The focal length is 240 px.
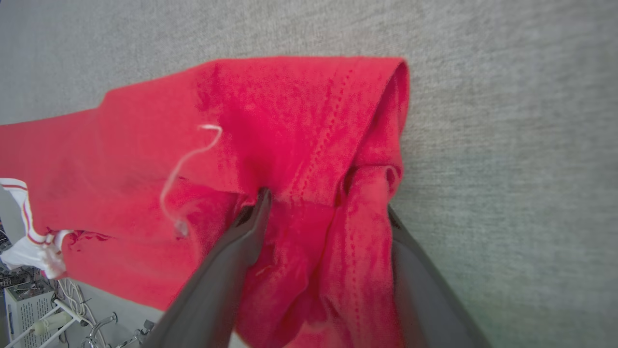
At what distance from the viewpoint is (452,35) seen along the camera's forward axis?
7.5 cm

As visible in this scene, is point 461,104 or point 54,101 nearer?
point 461,104

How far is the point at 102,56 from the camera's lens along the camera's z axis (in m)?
0.161

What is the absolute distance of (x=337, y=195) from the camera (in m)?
0.090

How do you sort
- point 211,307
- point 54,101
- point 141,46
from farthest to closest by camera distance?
point 54,101 > point 141,46 > point 211,307

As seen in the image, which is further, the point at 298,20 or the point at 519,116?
the point at 298,20

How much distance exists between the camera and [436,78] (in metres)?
0.079

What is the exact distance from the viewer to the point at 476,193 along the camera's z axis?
7.9 centimetres

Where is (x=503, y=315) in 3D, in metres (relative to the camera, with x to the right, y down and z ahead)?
(0.072, 0.053, 0.083)

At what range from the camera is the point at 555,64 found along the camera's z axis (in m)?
0.065

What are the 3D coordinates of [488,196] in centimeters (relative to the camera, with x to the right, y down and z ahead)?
(6.0, 0.8, 7.8)

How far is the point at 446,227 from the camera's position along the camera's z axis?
0.281 feet

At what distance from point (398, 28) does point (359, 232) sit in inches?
2.80

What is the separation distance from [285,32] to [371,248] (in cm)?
9.2

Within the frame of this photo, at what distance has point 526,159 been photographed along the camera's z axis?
7.2 centimetres

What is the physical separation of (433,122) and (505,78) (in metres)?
0.023

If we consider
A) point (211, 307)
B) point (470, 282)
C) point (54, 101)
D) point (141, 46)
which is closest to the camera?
point (211, 307)

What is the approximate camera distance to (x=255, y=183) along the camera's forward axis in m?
0.102

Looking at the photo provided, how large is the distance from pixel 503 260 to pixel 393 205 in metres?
0.040

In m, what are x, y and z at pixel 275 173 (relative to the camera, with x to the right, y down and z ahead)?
(-0.014, 0.001, 0.100)

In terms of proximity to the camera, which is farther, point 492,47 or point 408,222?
point 408,222

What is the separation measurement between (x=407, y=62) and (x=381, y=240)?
0.061m

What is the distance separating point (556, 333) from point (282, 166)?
116mm
